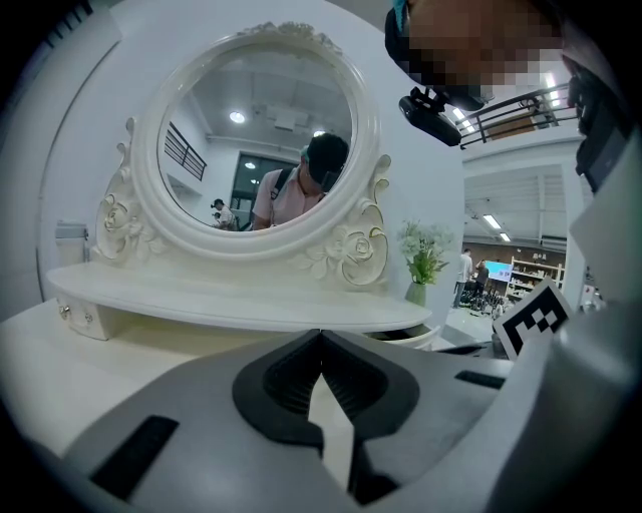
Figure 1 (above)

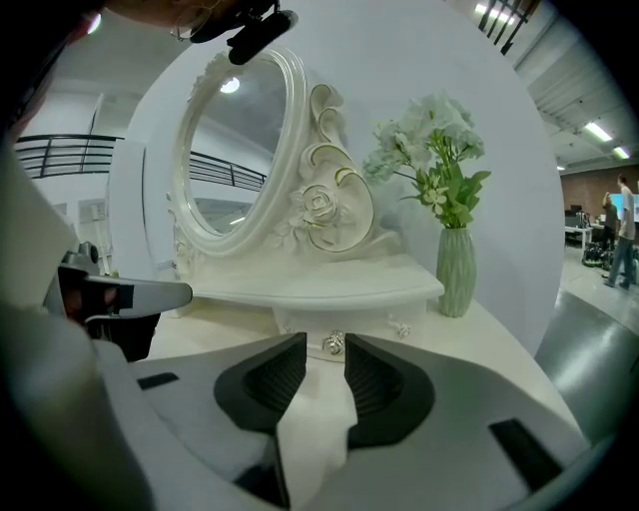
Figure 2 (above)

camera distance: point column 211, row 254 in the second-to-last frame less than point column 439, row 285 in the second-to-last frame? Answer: Yes.
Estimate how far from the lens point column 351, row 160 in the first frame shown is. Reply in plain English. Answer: Point column 351, row 160 in the first frame shown sits 11.2 in from the camera.
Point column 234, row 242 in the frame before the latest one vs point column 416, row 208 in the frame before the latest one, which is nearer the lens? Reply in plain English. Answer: Of point column 234, row 242 in the frame before the latest one and point column 416, row 208 in the frame before the latest one, the shallower in depth is point column 234, row 242 in the frame before the latest one.
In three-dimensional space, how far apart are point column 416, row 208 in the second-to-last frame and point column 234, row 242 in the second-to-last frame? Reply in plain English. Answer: Going straight from point column 416, row 208 in the second-to-last frame to point column 234, row 242 in the second-to-last frame covers 18.8 in.
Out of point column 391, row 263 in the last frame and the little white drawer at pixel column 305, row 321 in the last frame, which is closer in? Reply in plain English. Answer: Looking at point column 391, row 263 in the last frame and the little white drawer at pixel column 305, row 321 in the last frame, the camera sits closer to the little white drawer at pixel column 305, row 321 in the last frame.
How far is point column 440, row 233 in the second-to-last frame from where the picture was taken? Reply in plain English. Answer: The depth of point column 440, row 233 in the second-to-last frame is 10.0 in.
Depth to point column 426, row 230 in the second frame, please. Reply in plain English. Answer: From the lens, point column 426, row 230 in the second frame is about 9.5 in away.
